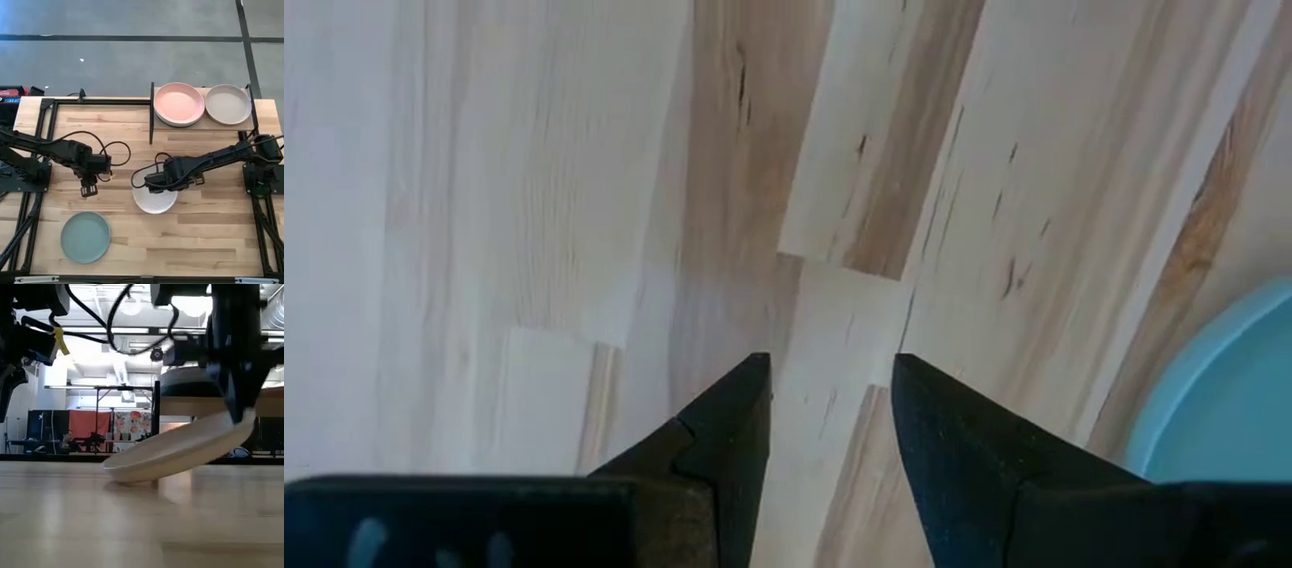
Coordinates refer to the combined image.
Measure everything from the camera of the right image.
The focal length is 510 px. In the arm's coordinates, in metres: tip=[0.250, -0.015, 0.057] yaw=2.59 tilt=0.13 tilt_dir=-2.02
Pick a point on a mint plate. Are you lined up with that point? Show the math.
Mint plate: pixel (1227, 401)
Where the gripper would land: (823, 298)
Error right in the picture ≈ 0.148 m
Error up in the picture ≈ -0.039 m
Picture right, in the arm's axes = (cos(yaw), sin(yaw)) = (cos(2.59), sin(2.59)) = (-0.852, 0.524)
Picture up, in the arm's axes = (-sin(yaw), cos(yaw)) = (-0.524, -0.852)
Move = error right × picture right + error up × picture up = 0.148 × (-0.852, 0.524) + (-0.039) × (-0.524, -0.852) = (-0.106, 0.111) m
Goal = tip + move = (0.250, -0.015) + (-0.106, 0.111) = (0.144, 0.096) m
Distance to move = √((-0.106)² + 0.111²) = 0.153 m
Lined up (within 0.02 m)? 0.153 ≥ 0.02, so no
